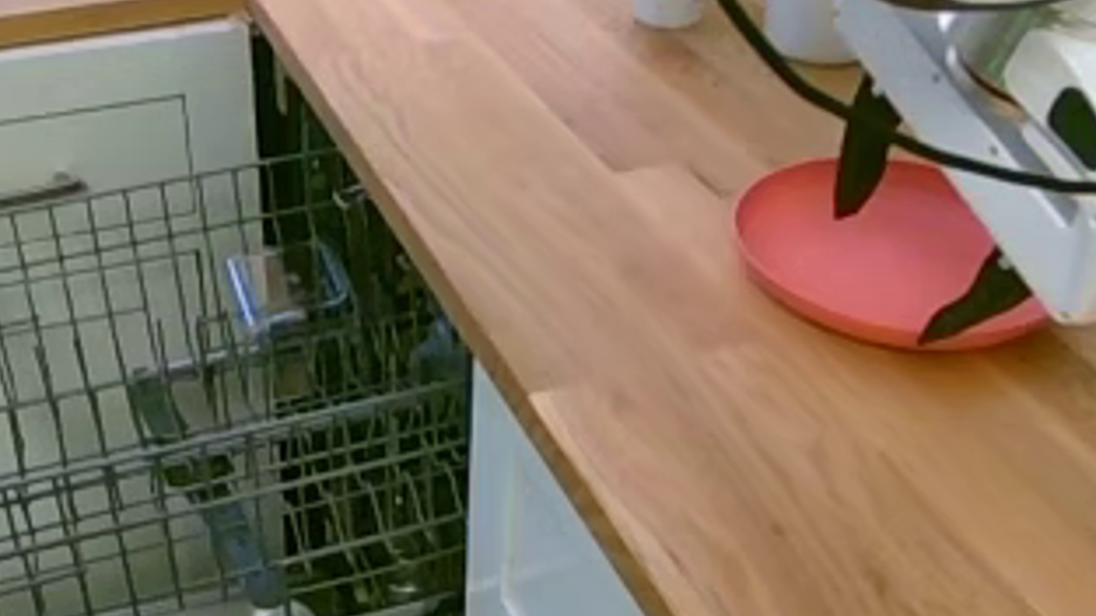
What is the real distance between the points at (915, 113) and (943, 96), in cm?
2.2
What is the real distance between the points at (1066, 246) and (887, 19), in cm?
13.9
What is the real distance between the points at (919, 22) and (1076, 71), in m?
0.113
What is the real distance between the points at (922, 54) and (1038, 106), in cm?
9.1
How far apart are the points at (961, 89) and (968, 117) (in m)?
0.013
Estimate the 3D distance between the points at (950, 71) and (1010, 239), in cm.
7.9
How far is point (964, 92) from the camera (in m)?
0.592
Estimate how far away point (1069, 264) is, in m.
0.555
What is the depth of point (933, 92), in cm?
61.1
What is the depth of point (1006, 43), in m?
0.528
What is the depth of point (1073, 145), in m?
0.519
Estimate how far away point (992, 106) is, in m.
0.581
